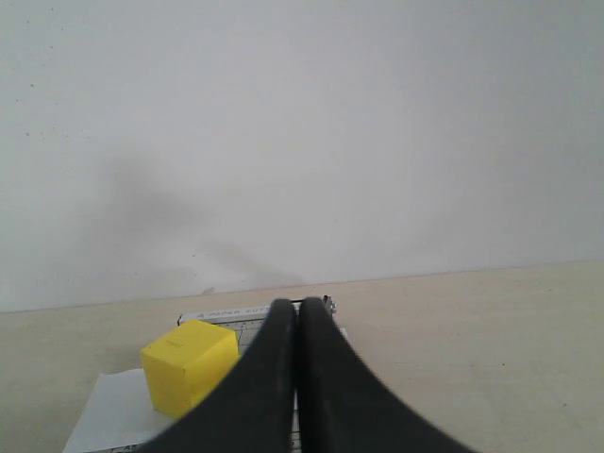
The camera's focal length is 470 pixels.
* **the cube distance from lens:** 39 centimetres
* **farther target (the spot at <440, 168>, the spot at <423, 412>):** the spot at <440, 168>
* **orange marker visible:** 0
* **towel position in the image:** no towel visible
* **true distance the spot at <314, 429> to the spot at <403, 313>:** 56 centimetres
